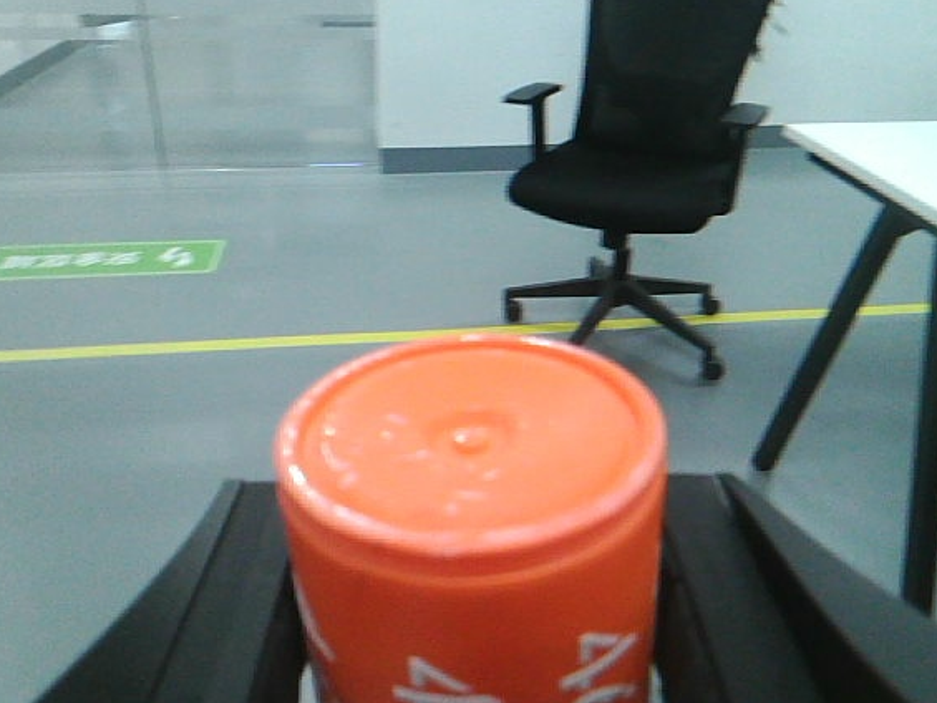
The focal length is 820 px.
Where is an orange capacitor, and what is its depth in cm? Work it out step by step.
Position in the image: (473, 501)
Edges: (287, 533), (662, 533)
Span in the image = 662 - 287 = 375 px
True span: about 4.1 cm
Distance = focal length * true span / span in the image = 820 * 4.1 / 375 = 9.0 cm
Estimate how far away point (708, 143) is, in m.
2.001
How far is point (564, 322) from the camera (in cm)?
232.6
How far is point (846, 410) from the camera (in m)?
1.977
